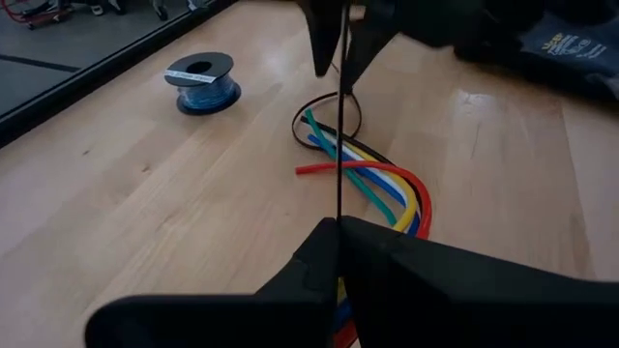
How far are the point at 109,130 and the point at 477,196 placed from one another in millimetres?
325

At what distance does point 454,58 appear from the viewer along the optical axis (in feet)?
1.145

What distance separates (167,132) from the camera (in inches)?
11.38

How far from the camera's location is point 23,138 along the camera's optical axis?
299mm

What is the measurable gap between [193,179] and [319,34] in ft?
0.526

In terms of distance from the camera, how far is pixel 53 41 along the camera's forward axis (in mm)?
2706

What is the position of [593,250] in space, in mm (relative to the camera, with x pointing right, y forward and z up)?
(162, 178, -42)

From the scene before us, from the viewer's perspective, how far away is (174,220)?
21.6cm

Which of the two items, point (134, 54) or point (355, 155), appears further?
point (134, 54)

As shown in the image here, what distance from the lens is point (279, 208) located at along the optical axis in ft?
0.714

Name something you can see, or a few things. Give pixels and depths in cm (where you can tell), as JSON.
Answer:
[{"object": "dark blue fabric glove", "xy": [571, 43], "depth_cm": 28.9}, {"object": "small blue wire spool", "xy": [201, 81]}]

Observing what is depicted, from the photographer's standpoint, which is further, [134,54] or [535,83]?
[134,54]

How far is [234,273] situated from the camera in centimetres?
18.5

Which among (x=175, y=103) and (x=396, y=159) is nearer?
(x=396, y=159)

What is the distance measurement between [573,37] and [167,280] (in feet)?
1.316

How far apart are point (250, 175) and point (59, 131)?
8.39 inches

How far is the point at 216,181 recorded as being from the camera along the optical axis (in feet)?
0.789

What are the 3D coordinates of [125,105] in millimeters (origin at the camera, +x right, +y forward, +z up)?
(-196, 328, 75)
